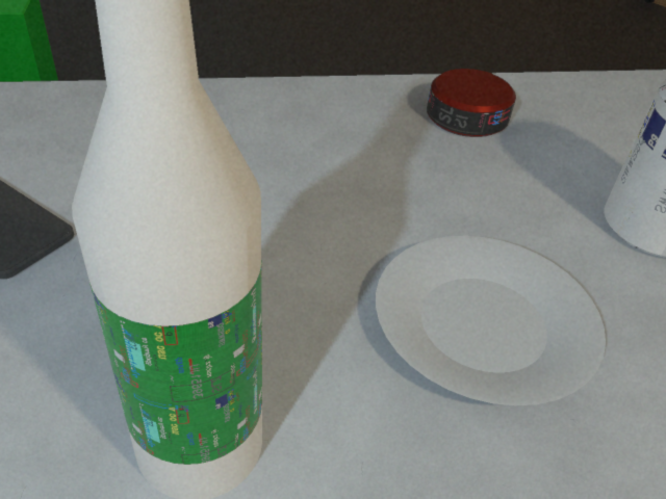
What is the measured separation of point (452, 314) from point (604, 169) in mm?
262

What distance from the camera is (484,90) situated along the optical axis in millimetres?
657

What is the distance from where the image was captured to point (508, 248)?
0.511 m

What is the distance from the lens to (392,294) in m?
0.469

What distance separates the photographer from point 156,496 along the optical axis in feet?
1.176

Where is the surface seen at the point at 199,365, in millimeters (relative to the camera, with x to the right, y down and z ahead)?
(-58, 51, 279)

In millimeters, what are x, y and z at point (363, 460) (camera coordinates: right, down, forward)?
(18, 125, 386)

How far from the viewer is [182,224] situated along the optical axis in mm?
231

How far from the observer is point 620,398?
17.09 inches

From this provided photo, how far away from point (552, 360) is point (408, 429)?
0.373 feet

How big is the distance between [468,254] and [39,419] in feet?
1.071

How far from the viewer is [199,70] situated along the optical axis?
2.245 meters

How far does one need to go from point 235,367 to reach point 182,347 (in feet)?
0.118

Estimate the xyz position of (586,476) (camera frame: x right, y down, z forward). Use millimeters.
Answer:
(149, 134, 390)

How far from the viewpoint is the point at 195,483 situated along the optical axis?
1.135 ft

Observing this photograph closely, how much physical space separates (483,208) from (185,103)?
397 mm

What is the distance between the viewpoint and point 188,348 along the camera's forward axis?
0.269 meters
